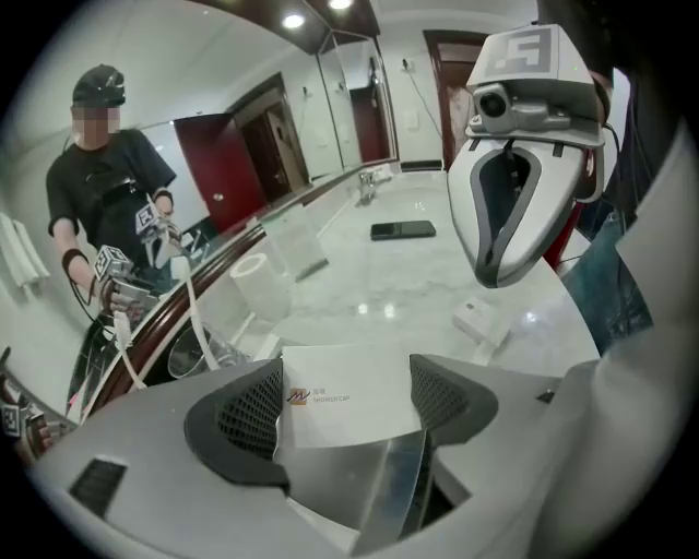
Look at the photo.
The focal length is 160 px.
Point <205, 346> sits 6.4 in from the camera.
The estimated distance from point <205, 346> to point <315, 144> is 65.3 in.
The range from the camera to point <315, 144> is 48.5 in.
Between point <203, 328> and point <463, 270>, the one closer to the camera is point <203, 328>.
Looking at point <339, 302> and point <328, 128>, what sits nearer the lens is point <339, 302>.
